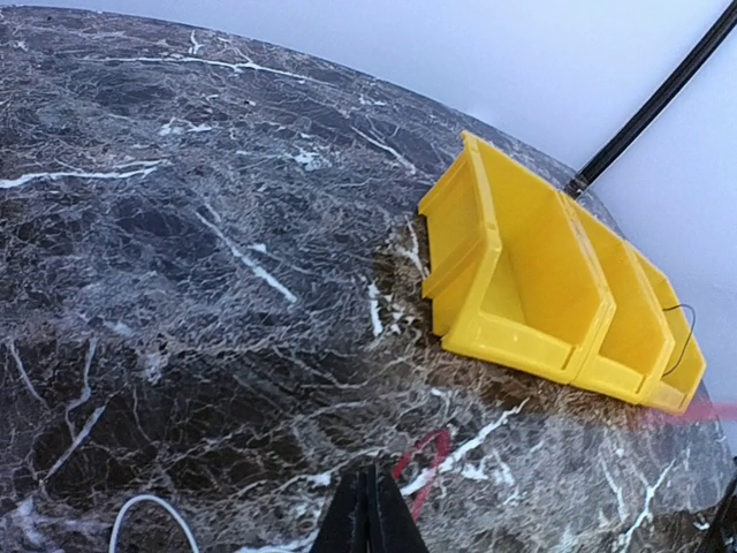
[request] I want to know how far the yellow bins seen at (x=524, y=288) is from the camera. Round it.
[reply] About 33 centimeters.
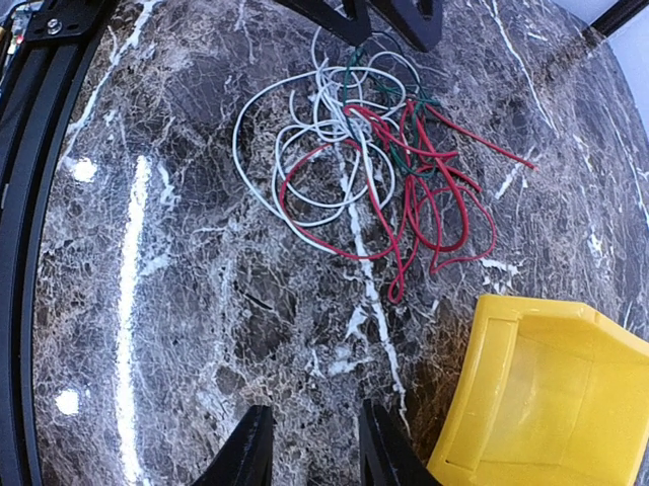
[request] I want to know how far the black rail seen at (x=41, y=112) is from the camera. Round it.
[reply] About 18 centimeters.
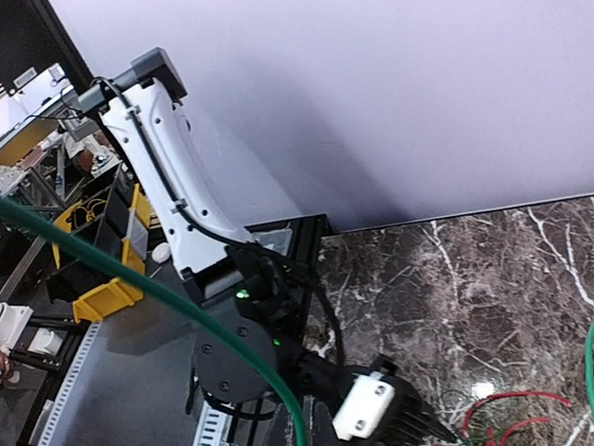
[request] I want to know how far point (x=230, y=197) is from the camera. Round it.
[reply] About 68 centimeters.
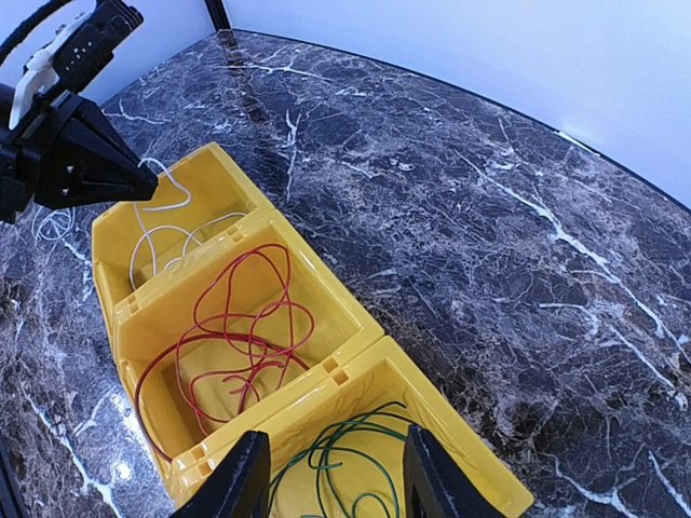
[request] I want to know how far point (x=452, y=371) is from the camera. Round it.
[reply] About 25 centimeters.
